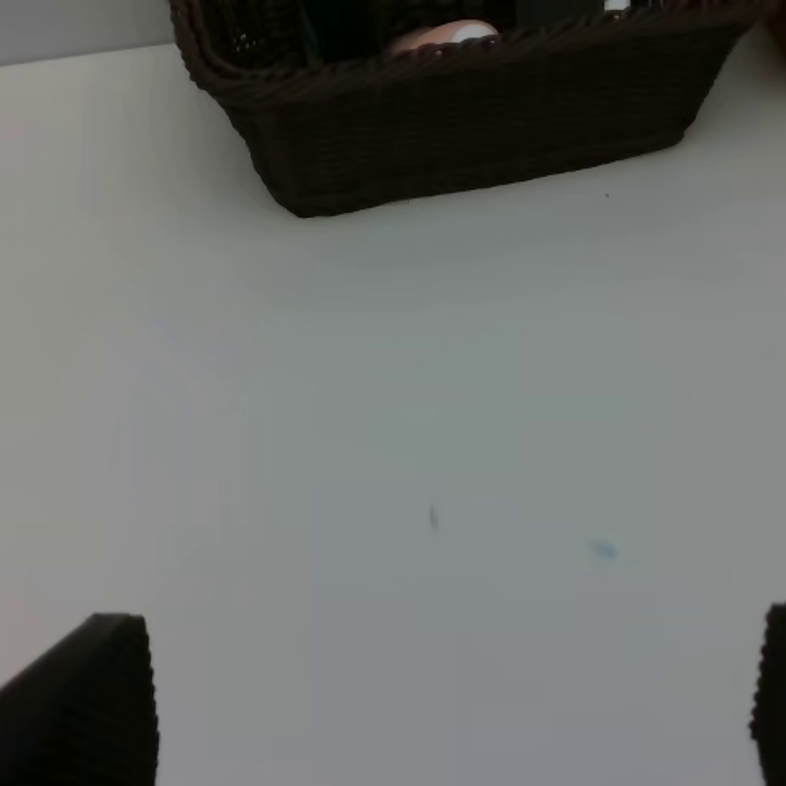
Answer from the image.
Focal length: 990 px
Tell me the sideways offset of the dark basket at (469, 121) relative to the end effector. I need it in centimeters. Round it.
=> right: 2
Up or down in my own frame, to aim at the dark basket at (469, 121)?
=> up
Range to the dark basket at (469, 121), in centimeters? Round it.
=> 48
